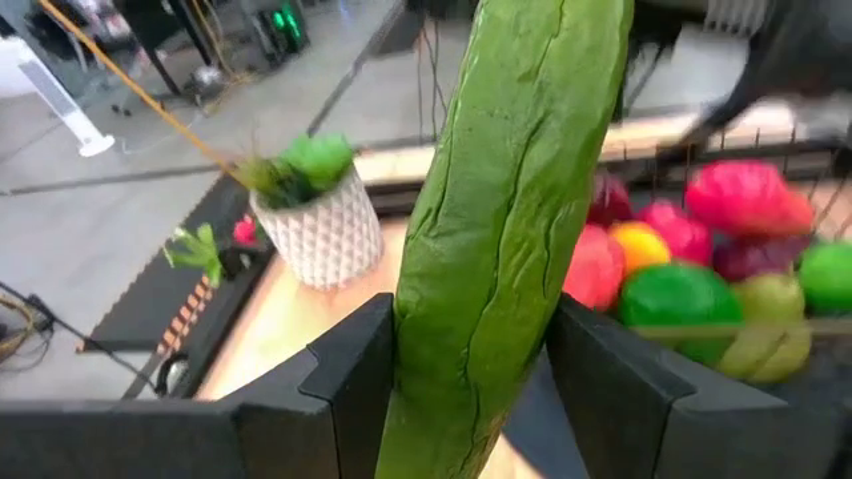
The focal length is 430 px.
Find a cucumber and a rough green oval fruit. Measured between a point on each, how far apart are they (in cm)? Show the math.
Cucumber: pixel (498, 217), depth ≈ 8.6 cm
Rough green oval fruit: pixel (827, 258), depth ≈ 29.6 cm
Difference across the image ≈ 26.3 cm
Depth difference = 29.6 - 8.6 = 21.0 cm
Straight-line distance = sqrt(difference across the image^2 + depth difference^2) = sqrt(26.3^2 + 21.0^2) = 33.7 cm
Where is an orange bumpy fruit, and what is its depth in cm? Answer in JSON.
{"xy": [634, 234], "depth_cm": 35.2}
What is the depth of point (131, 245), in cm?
243.7
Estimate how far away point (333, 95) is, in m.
3.465
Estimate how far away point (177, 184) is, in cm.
289.3
